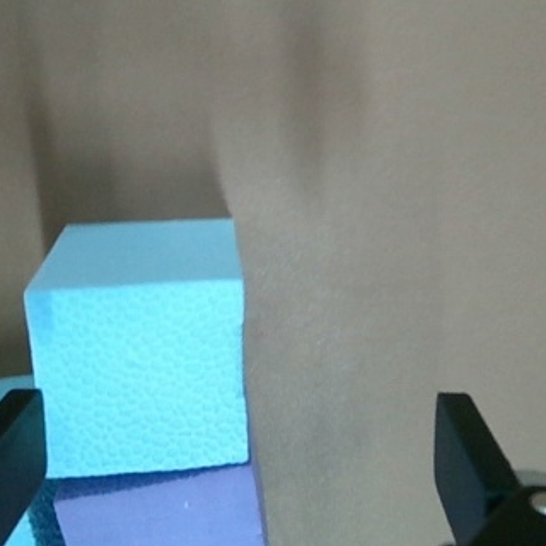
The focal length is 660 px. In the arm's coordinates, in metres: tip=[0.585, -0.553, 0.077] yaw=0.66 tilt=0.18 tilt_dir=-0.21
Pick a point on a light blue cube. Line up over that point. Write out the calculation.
Light blue cube: pixel (140, 364)
Where the gripper would land: (236, 390)
Error right in the picture ≈ -0.025 m
Error up in the picture ≈ 0.010 m
Picture right, in the arm's axes = (cos(yaw), sin(yaw)) = (cos(0.66), sin(0.66)) = (0.790, 0.613)
Picture up, in the arm's axes = (-sin(yaw), cos(yaw)) = (-0.613, 0.790)
Move = error right × picture right + error up × picture up = -0.025 × (0.790, 0.613) + 0.010 × (-0.613, 0.790) = (-0.026, -0.007) m
Goal = tip + move = (0.585, -0.553) + (-0.026, -0.007) = (0.559, -0.560) m
Distance to move = √((-0.026)² + (-0.007)²) = 0.027 m
Lined up before moving (within 0.02 m)? 0.027 ≥ 0.02, so no
